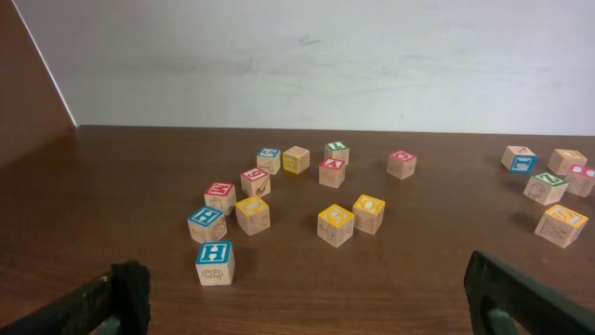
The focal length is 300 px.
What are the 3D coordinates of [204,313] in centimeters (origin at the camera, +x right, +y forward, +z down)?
(-8.4, 26.8, 12.9)

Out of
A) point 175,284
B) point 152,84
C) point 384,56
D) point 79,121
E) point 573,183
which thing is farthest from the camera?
point 79,121

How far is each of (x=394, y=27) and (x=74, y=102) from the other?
0.68m

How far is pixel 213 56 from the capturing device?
0.58 meters

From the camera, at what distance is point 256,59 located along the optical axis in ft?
1.87

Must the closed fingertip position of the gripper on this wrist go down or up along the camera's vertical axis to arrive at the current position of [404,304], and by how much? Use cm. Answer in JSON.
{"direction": "down", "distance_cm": 9.0}

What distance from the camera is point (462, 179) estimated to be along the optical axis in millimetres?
459

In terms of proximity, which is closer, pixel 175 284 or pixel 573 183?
pixel 175 284

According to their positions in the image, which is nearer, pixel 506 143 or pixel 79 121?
pixel 506 143

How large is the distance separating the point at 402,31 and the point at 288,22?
200 millimetres

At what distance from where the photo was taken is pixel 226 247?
0.29 meters

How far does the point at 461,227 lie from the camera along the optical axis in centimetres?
36.5

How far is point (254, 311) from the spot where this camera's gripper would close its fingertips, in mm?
201

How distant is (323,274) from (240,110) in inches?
16.57

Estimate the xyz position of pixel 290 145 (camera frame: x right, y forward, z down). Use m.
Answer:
(-0.015, 0.564, -0.042)

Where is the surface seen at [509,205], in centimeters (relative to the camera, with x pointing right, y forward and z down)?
(28.4, 40.3, 5.0)

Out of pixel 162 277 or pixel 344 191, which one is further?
pixel 344 191

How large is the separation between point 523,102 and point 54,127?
3.090 feet

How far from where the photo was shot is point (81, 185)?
0.46 m

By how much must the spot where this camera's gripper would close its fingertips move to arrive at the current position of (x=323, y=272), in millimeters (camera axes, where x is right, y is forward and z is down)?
(26, 211, 72)

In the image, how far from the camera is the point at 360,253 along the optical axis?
0.33m

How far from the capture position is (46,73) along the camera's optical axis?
609 mm

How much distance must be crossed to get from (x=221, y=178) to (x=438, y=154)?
37.1 centimetres

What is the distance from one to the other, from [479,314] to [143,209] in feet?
1.35

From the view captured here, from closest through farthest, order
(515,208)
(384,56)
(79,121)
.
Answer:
(515,208) < (384,56) < (79,121)

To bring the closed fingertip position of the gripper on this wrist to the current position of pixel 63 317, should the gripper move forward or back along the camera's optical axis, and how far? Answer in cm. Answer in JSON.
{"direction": "back", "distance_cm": 3.4}

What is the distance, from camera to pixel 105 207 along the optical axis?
40.7 cm
